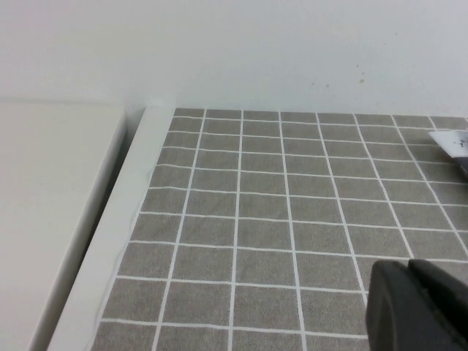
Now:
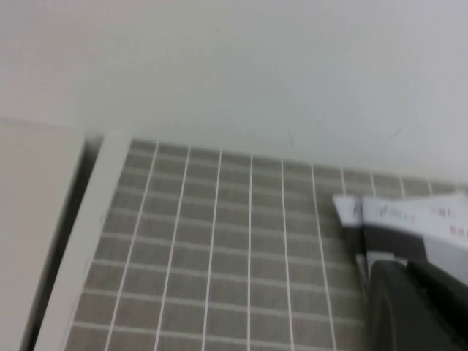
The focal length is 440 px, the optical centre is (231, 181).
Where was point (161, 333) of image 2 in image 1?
[239, 282]
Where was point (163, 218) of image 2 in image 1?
[222, 171]
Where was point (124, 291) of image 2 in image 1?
[183, 241]
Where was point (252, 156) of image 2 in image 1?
[317, 114]
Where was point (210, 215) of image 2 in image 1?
[279, 165]
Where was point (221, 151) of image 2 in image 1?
[279, 112]
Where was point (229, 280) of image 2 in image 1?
[317, 224]
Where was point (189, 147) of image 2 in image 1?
[242, 110]
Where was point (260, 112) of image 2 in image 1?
[323, 46]
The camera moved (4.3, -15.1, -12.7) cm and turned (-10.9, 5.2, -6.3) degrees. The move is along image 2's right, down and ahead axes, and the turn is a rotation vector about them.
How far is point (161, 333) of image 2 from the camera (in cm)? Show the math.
In image 1: (239, 282)
Lens distortion: small
Without the rotation = (239, 282) rotated by (10.9, -5.2, 6.3) degrees = (193, 195)
Parallax in y = 195 - 333 = -138 px
Pixels from centre = 195 - 181 = 14 px
Depth = (focal length × move down - pixels from centre × move ahead) / parallax = (440 × (-15.1) - 14 × (-12.7)) / (-138) = (-6644 - (-177.8)) / (-138) = -6466.2 / (-138) = 46.9 cm
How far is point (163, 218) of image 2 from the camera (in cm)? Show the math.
In image 1: (222, 171)
Lens distortion: small
Without the rotation = (222, 171) rotated by (10.9, -5.2, 6.3) degrees = (187, 82)
Parallax in y = 82 - 218 = -136 px
Pixels from centre = 82 - 181 = -99 px
Depth = (focal length × move down - pixels from centre × move ahead) / parallax = (440 × (-15.1) - (-99) × (-12.7)) / (-136) = (-6644 - 1257.3) / (-136) = -7901.3 / (-136) = 58.1 cm
